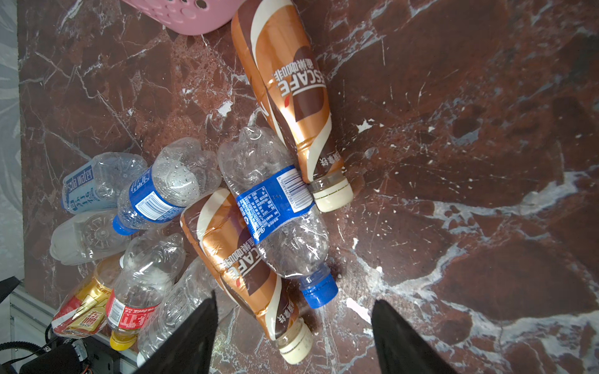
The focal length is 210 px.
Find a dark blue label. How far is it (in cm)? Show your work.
Pixel: (277, 200)
Endpoints: (261, 182), (286, 222)
Span in pixels = √((286 - 261)² + (222 - 182)²) = 47 px
Physical span ≈ 3.8 cm
Distance = focal length · physical span / span in pixels = 210 · 3.8 / 47 = 17.0 cm
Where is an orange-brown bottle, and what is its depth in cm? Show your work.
Pixel: (285, 77)
Endpoints: (264, 115), (326, 90)
Span in pixels = √((326 - 264)² + (115 - 90)²) = 67 px
Physical span ≈ 5.2 cm
Distance = focal length · physical span / span in pixels = 210 · 5.2 / 67 = 16.3 cm
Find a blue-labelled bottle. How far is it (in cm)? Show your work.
Pixel: (263, 178)
Endpoints: (241, 130), (324, 304)
Span in pixels = √((324 - 241)² + (304 - 130)²) = 193 px
Physical span ≈ 15.5 cm
Distance = focal length · physical span / span in pixels = 210 · 15.5 / 193 = 16.9 cm
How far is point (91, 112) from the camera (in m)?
0.348
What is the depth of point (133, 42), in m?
0.301
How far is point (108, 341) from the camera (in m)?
0.351
